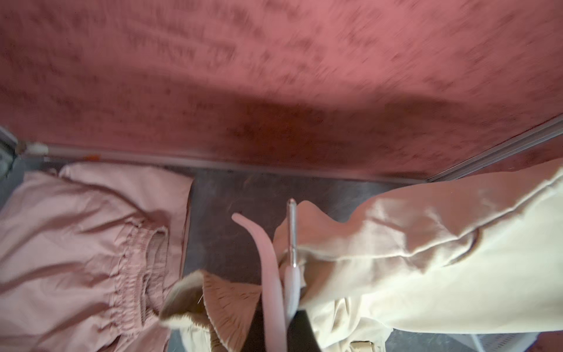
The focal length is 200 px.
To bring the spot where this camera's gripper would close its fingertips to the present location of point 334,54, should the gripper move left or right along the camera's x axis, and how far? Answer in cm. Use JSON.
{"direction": "right", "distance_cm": 8.1}

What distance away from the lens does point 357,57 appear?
0.294 metres

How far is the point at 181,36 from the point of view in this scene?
251 millimetres

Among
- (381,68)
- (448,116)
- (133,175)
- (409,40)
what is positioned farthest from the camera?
(448,116)

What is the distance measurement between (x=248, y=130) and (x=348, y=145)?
0.832 feet

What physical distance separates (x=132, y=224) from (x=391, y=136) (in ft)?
1.880

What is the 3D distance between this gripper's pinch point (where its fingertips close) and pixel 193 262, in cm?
36.1

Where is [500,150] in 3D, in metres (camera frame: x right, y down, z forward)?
(0.665, -0.069, 0.594)

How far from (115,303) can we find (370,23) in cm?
51.7

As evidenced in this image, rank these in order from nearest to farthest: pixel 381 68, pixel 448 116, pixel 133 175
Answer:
1. pixel 381 68
2. pixel 133 175
3. pixel 448 116

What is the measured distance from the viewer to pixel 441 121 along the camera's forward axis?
0.456 m

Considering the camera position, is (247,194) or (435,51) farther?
(247,194)

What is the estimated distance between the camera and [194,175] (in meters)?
0.464

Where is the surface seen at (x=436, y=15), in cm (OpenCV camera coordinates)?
(20.1, -19.1, 25.3)

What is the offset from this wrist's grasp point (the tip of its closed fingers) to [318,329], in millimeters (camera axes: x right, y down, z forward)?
(26, 45, 38)

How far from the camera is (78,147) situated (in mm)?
418

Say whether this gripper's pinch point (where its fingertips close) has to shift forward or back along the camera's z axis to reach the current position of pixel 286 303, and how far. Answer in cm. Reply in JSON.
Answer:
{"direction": "back", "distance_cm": 2.0}

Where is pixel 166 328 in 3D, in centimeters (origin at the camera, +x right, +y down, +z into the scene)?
(-18.6, 23.5, 32.4)

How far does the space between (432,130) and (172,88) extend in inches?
22.39

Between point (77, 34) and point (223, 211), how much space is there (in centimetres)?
33.9

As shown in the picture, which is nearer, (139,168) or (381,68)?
(381,68)

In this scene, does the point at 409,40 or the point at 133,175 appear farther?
the point at 133,175

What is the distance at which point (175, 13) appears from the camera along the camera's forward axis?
229 millimetres

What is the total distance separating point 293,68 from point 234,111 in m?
0.131

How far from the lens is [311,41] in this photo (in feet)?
0.881

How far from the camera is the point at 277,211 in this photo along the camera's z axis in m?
0.494

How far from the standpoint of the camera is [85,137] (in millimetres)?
400
